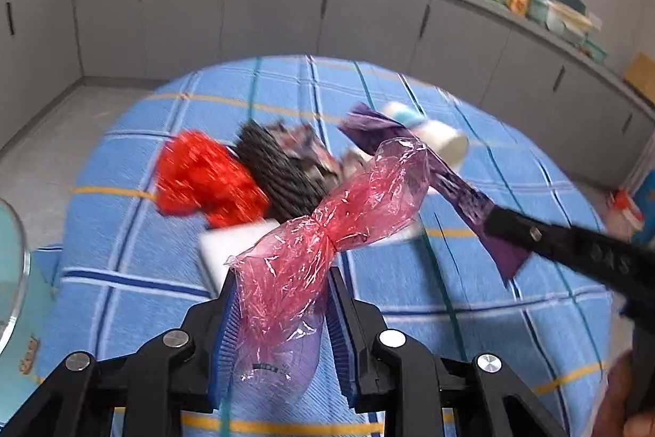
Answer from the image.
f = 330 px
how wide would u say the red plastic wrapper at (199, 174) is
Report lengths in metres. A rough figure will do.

0.05m

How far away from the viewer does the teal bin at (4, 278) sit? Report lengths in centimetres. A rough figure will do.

19cm

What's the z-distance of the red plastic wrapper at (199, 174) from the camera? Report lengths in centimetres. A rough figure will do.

23cm

